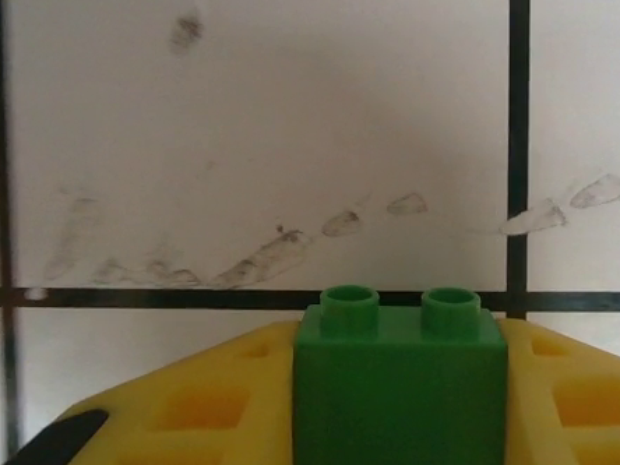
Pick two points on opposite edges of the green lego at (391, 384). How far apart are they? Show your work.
Actual size ≈ 2.7 cm
Endpoints: (293, 384), (506, 384)
Apparent size = 506 − 293 = 213 px
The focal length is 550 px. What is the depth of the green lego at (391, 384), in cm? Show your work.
Distance = focal length × actual size / apparent size = 550 × 2.7 / 213 = 7.0 cm
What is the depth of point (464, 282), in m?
0.106
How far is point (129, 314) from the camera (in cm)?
10.8
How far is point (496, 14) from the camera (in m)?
0.103
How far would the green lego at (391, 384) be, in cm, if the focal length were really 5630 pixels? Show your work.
Distance = focal length × actual size / apparent size = 5630 × 2.7 / 213 = 71.4 cm
